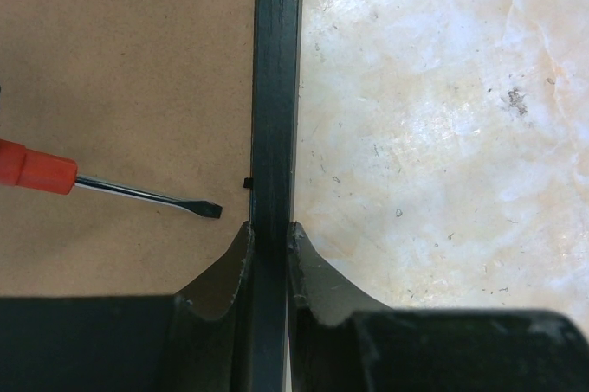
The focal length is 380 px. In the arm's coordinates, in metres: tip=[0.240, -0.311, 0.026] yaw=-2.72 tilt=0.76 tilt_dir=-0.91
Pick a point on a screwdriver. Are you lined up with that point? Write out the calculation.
Screwdriver: at (6, 164)
Spot straight below the gripper: (279, 226)
Gap right in the picture: about -0.064 m
Gap up in the picture: about 0.030 m
Picture right, in the arm's axes = (cos(yaw), sin(yaw)) = (cos(-2.72), sin(-2.72)) = (-0.912, -0.409)
Picture up, in the arm's axes = (-sin(yaw), cos(yaw)) = (0.409, -0.912)
Move = gap right * picture right + gap up * picture up = -0.064 * (-0.912, -0.409) + 0.030 * (0.409, -0.912) = (0.071, -0.001) m
New position = tip + move = (0.240, -0.311) + (0.071, -0.001) = (0.311, -0.312) m
Distance to move = sqrt(0.071^2 + (-0.001)^2) = 0.071 m
Lined up (within 0.02 m)? 0.071 >= 0.02, so no
